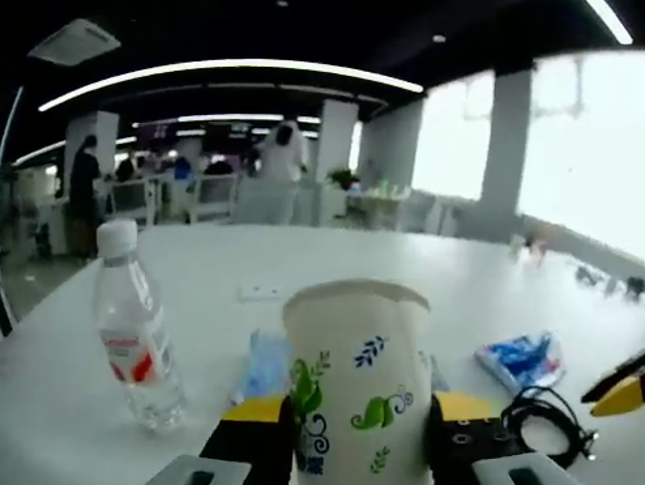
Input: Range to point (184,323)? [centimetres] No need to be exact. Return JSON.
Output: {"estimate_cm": 35}
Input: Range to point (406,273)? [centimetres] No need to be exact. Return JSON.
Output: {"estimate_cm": 63}
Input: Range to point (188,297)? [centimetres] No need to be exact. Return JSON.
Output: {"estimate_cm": 43}
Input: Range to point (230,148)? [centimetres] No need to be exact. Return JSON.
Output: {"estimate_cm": 307}
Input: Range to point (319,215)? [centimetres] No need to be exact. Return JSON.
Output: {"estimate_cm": 135}
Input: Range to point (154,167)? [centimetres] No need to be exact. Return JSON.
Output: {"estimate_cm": 295}
